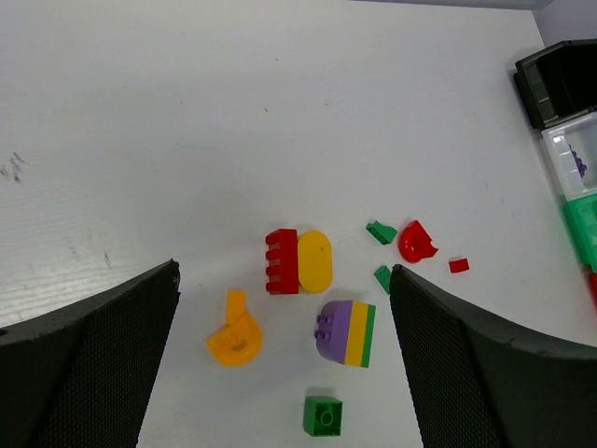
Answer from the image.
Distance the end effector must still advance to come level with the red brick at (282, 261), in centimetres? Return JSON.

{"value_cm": 11.8}

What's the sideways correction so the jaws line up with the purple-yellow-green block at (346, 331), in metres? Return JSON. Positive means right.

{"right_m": 0.055}

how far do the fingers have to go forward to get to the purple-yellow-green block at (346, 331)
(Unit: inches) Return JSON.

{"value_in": 2.8}

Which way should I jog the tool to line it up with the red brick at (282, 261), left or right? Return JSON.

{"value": "left"}

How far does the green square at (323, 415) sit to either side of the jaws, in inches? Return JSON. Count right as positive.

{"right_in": 1.2}

